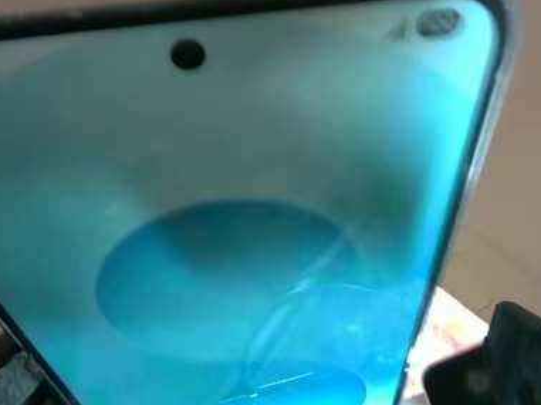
**Question:** Determine the vertical component, in the gripper camera image, of the phone at pixel x=175, y=152's offset from the gripper's pointing line. Use cm.
**Answer:** 4.8 centimetres up

**Question:** Is the gripper more to the left than the phone at pixel x=175, y=152 is? True or false?
**Answer:** false

**Question:** What's the depth to the phone at pixel x=175, y=152 in cm?
**Answer:** 5.7 centimetres

